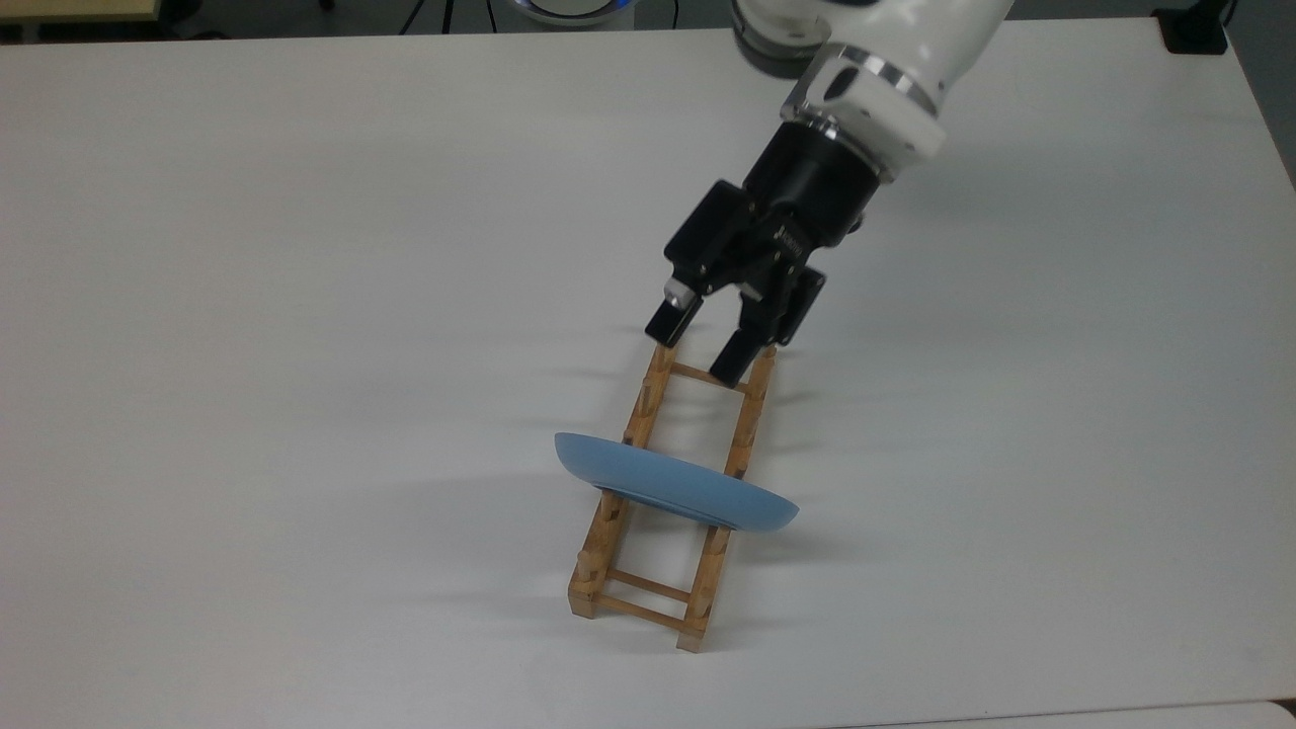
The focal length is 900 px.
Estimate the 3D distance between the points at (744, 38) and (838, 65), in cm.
15.1
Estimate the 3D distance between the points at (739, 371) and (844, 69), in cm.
20.5
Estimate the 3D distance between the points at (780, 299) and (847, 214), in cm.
7.1
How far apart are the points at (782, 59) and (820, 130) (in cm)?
12.9
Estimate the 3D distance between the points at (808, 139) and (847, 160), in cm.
2.7
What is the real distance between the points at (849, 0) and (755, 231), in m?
0.152
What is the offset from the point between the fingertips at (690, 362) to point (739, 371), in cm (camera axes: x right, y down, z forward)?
3.5, 0.5, 3.0
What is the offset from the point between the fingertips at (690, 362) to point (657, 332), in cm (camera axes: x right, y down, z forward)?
-2.2, -1.8, -4.1
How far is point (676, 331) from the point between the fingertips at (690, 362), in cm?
5.1
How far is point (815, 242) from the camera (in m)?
0.591
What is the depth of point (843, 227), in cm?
56.7
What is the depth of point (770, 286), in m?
0.590
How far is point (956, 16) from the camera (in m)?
0.544
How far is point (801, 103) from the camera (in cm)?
56.3
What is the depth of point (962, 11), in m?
0.544
